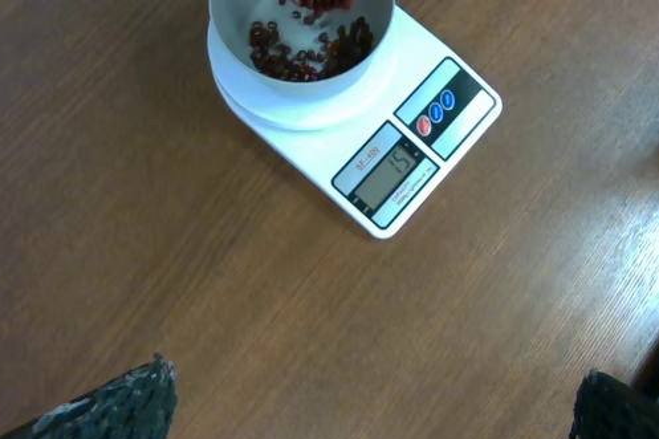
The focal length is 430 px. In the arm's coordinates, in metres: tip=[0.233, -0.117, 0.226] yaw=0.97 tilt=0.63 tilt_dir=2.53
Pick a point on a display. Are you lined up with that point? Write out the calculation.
Display: at (395, 167)
Going straight down, the gripper lands at: (376, 337)
Offset right in the image ≈ 0.013 m
Offset up in the image ≈ 0.129 m
Image right, in the arm's axes = (cos(yaw), sin(yaw)) = (cos(0.97), sin(0.97)) = (0.565, 0.825)
Image up, in the arm's axes = (-sin(yaw), cos(yaw)) = (-0.825, 0.565)
Move = offset right × image right + offset up × image up = 0.013 × (0.565, 0.825) + 0.129 × (-0.825, 0.565) = (-0.099, 0.084) m
Target = tip + move = (0.233, -0.117) + (-0.099, 0.084) = (0.134, -0.033) m
Length of the move = √((-0.099)² + 0.084²) = 0.130 m
Lined up (within 0.02 m)? 0.130 ≥ 0.02, so no
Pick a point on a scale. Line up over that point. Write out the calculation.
Scale: at (377, 139)
Going straight down, the gripper lands at: (376, 337)
Offset right in the image ≈ -0.002 m
Offset up in the image ≈ 0.150 m
Image right, in the arm's axes = (cos(yaw), sin(yaw)) = (cos(0.97), sin(0.97)) = (0.565, 0.825)
Image up, in the arm's axes = (-sin(yaw), cos(yaw)) = (-0.825, 0.565)
Move = offset right × image right + offset up × image up = -0.002 × (0.565, 0.825) + 0.150 × (-0.825, 0.565) = (-0.125, 0.083) m
Target = tip + move = (0.233, -0.117) + (-0.125, 0.083) = (0.108, -0.034) m
Length of the move = √((-0.125)² + 0.083²) = 0.150 m
Lined up already (within 0.02 m)? 0.150 ≥ 0.02, so no
